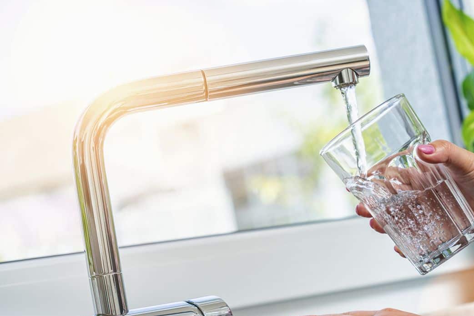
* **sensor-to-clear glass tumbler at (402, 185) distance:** 64.8 cm.
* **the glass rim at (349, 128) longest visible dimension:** 7.7 cm.
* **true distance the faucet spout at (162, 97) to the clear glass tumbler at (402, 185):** 19.4 cm.
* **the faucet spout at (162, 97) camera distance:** 61.8 cm.
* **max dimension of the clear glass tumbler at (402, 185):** 12.7 cm.
